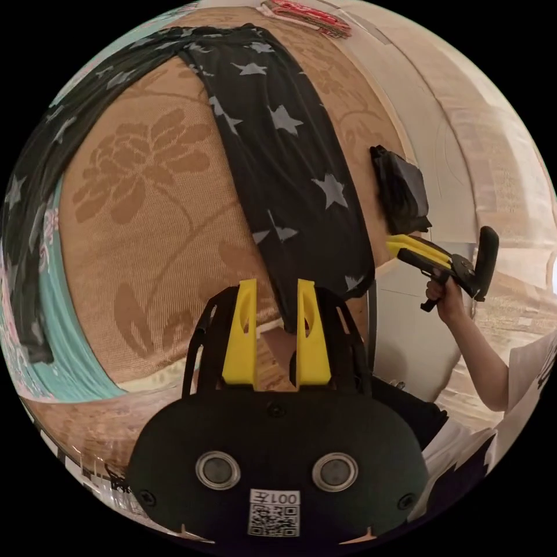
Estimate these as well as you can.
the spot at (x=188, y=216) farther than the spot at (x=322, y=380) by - 118 mm
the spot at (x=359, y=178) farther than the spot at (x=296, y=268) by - 63 mm
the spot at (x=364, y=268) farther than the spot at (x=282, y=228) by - 101 mm
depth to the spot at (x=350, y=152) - 297 mm
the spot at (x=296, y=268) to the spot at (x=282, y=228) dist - 67 mm
